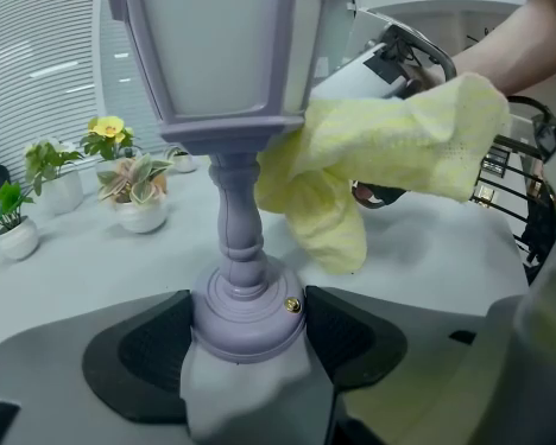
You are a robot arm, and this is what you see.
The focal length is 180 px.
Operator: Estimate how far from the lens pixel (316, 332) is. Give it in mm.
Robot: About 86 mm.
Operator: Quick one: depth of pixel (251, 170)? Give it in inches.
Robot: I'd estimate 2.3 in.
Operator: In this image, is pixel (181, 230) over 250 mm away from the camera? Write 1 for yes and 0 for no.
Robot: 0
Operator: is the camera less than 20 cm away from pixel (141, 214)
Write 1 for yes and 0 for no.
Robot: 1
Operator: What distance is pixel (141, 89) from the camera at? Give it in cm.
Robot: Somewhere near 48.7 cm.
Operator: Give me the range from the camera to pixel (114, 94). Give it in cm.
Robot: It's about 42.1 cm away.
